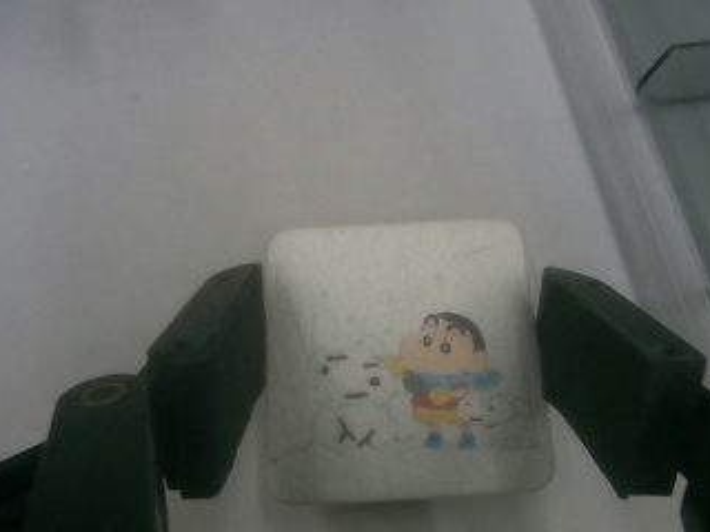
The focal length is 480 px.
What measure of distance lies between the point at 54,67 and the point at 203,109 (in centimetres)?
4.5

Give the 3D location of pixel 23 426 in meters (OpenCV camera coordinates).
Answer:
(-0.077, 0.037, 0.111)

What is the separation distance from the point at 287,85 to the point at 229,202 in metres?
0.040

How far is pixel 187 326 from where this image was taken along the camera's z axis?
72 millimetres

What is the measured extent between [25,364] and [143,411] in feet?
0.249

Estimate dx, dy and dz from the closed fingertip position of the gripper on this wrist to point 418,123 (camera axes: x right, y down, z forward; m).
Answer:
(0.009, -0.048, 0.028)

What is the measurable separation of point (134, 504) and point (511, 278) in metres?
0.070

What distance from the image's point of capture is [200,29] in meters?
0.146

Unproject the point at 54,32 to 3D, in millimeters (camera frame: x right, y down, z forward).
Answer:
(-89, -70, 142)

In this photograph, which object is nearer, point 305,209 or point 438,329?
point 438,329

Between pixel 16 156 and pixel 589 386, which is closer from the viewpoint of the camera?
pixel 589 386

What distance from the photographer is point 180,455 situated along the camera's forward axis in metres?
0.066

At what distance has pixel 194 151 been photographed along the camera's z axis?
0.440 feet

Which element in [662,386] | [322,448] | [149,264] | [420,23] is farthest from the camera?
[420,23]

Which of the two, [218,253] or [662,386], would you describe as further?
[218,253]

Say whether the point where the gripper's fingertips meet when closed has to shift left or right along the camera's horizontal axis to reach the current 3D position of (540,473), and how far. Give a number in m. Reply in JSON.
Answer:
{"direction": "right", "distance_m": 0.022}

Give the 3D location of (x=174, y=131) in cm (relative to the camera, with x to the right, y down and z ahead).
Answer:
(-5.1, -3.8, 13.5)

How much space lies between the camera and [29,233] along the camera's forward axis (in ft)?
0.409

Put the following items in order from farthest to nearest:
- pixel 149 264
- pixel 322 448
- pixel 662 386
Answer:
pixel 149 264, pixel 322 448, pixel 662 386

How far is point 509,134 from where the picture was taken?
0.462 ft

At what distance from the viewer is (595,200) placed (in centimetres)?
13.5

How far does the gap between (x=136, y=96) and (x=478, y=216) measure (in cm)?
10.3

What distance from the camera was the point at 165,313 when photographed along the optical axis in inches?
4.76

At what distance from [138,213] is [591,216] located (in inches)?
4.86

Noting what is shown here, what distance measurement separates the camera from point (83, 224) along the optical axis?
0.126 meters

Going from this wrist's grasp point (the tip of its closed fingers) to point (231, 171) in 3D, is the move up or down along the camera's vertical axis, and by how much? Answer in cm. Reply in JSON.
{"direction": "up", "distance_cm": 3.2}

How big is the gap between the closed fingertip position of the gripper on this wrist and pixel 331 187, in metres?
0.038
